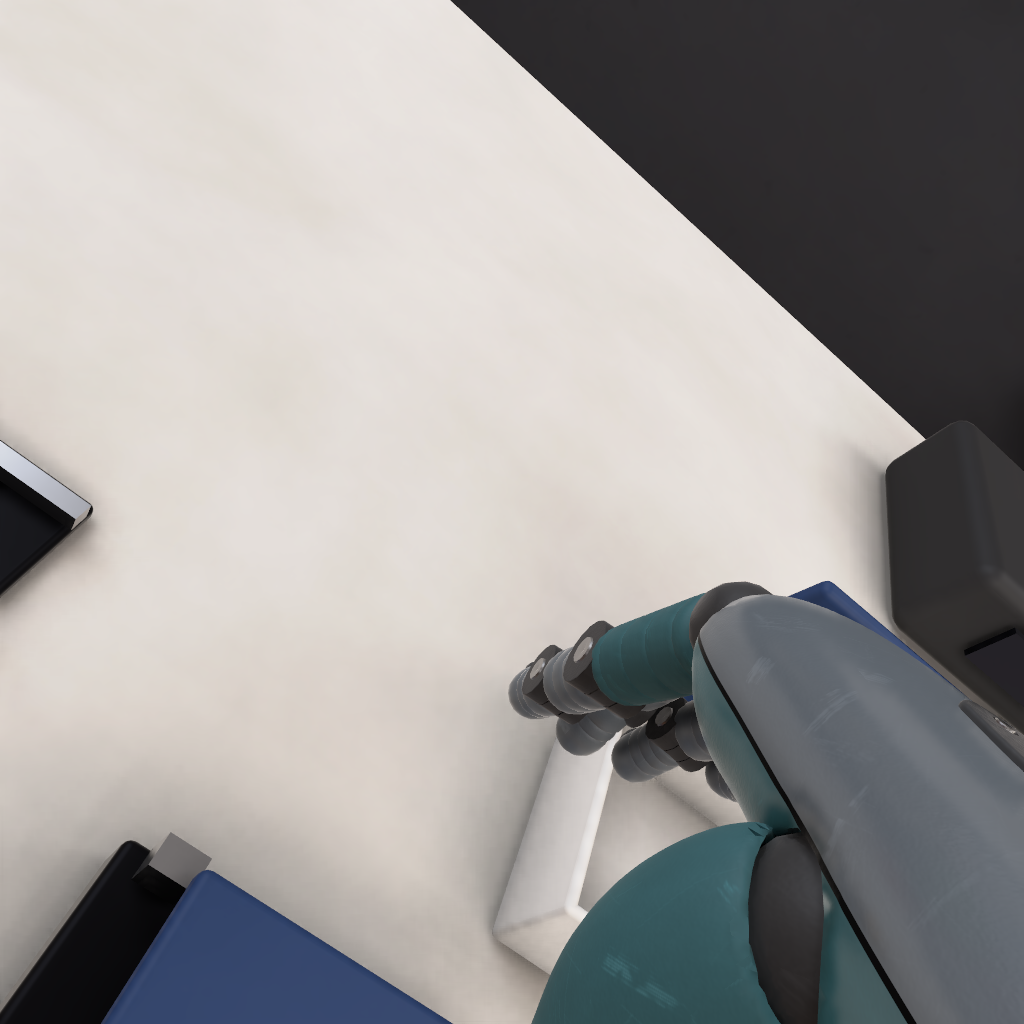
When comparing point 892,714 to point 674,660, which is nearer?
point 892,714

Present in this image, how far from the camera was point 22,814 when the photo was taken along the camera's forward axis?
0.254 m

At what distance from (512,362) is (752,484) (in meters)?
0.220

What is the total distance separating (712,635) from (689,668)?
0.061 ft

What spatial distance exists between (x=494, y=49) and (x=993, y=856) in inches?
33.69

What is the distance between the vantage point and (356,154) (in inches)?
21.85

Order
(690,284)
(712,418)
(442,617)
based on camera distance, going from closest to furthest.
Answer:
(442,617) < (712,418) < (690,284)

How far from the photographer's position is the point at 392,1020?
233mm

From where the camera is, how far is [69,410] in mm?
335

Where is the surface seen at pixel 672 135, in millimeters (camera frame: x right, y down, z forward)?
(365, -856, 1888)

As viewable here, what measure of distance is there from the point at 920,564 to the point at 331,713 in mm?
500

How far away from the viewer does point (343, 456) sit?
406 mm

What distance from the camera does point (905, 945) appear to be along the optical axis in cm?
7.3

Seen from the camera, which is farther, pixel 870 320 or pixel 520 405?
pixel 870 320

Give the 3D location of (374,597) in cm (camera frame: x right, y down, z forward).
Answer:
(-6.2, 3.8, 37.3)

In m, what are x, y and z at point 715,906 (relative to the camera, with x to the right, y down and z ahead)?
(0.022, 0.042, 0.089)

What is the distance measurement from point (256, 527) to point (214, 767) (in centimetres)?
10.5

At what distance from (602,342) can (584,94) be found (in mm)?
1526

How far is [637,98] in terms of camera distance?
186.3 cm

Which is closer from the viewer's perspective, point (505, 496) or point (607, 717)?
point (607, 717)

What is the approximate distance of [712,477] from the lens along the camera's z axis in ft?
1.972

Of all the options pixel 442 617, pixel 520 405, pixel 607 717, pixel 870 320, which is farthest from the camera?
pixel 870 320

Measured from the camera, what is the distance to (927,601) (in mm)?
614
